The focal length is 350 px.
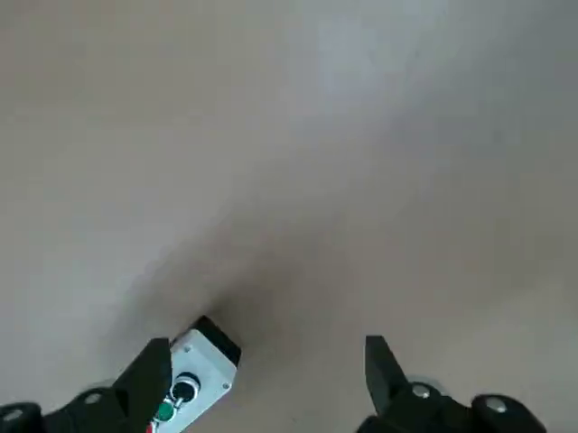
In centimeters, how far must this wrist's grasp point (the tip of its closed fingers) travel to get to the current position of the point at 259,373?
31.9

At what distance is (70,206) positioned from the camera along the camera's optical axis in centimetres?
40.6

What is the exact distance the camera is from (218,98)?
0.378m

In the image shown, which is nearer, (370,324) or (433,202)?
(433,202)

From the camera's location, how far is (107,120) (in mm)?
386

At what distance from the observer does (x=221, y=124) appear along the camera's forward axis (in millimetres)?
383

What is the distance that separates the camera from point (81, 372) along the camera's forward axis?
447mm

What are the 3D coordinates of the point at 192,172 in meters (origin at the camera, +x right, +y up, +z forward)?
(-0.110, 0.051, 0.394)

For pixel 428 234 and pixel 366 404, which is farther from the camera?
pixel 366 404

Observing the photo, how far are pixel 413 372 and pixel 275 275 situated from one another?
0.212 m

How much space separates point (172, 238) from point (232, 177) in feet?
0.335

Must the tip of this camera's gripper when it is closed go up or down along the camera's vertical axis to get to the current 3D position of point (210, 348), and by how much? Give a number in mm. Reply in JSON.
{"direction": "down", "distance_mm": 90}

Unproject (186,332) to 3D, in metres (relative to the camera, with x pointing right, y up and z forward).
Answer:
(-0.120, -0.133, 0.404)

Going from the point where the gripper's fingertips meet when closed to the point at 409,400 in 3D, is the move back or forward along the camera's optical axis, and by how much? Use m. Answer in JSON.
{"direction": "back", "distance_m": 0.063}

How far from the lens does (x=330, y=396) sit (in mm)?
443

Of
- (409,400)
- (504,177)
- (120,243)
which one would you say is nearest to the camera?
(409,400)

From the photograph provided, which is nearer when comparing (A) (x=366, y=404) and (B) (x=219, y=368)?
(B) (x=219, y=368)

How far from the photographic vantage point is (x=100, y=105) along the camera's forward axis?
1.257ft

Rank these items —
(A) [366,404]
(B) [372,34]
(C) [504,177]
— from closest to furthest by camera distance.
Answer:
(B) [372,34]
(C) [504,177]
(A) [366,404]

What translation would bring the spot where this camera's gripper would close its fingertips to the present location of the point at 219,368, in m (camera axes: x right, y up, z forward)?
(-0.067, -0.106, 0.217)

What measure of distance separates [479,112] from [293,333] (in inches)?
12.91

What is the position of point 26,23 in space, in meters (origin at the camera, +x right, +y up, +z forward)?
(-0.279, 0.207, 0.369)

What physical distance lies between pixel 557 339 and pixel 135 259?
20.32 inches

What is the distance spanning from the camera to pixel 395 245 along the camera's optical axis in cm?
40.4

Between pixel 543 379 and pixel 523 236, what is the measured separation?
187mm

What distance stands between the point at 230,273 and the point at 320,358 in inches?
6.07

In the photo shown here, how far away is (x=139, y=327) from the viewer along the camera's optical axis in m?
0.432
